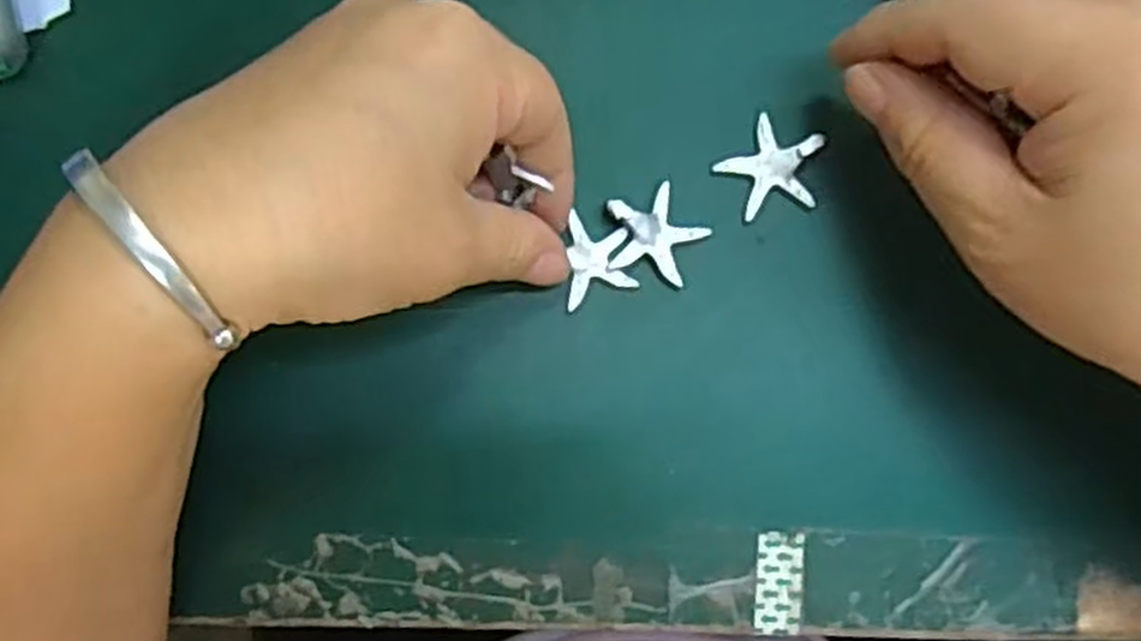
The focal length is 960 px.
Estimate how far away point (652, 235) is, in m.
0.266
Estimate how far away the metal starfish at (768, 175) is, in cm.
27.0
